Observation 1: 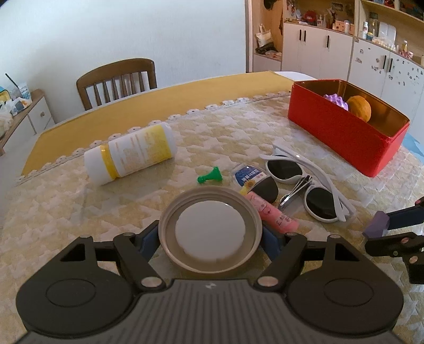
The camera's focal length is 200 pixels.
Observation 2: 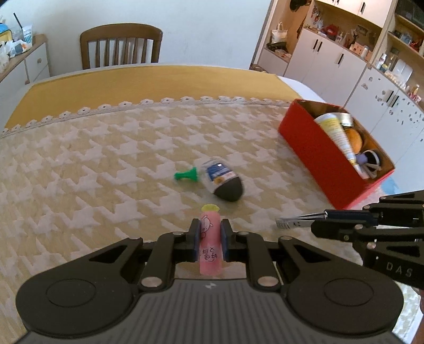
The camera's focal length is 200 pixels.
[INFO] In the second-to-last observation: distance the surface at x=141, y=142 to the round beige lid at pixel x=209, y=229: 12.8 centimeters
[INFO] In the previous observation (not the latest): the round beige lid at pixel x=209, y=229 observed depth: 13.1 centimeters
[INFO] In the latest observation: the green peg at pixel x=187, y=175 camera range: 21.2 centimeters
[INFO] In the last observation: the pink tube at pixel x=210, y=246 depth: 13.8 centimeters
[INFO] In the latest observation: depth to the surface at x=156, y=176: 21.2 centimeters
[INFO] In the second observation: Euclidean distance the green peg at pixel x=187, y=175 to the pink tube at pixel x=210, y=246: 9.4 centimeters
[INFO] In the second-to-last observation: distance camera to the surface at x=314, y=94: 23.8 centimeters
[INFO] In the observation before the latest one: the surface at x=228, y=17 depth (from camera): 94.3 centimeters
